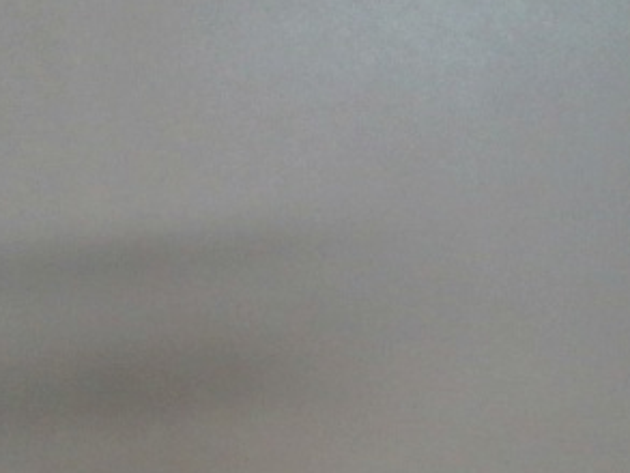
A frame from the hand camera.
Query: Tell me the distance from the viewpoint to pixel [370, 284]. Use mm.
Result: 631 millimeters
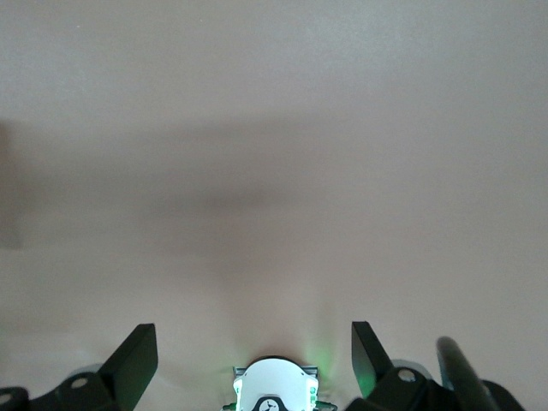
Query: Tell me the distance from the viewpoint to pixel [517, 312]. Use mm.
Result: 637 millimeters
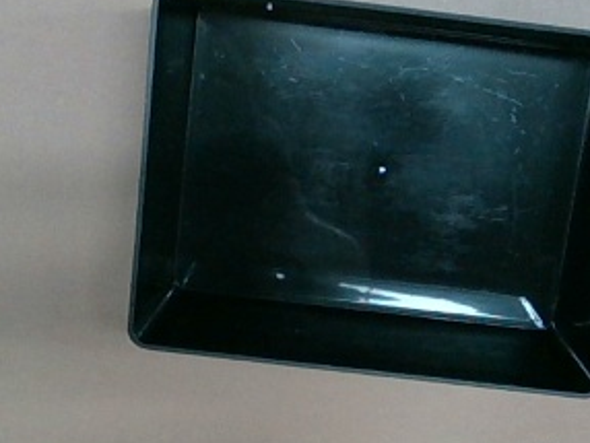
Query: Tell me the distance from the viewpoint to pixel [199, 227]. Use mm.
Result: 620 millimeters
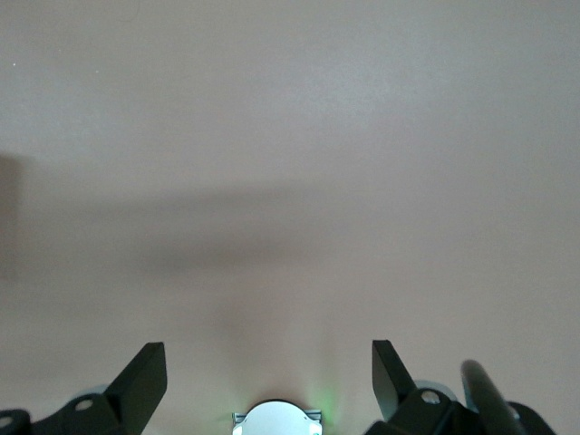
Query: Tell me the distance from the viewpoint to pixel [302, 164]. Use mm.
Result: 607 millimeters
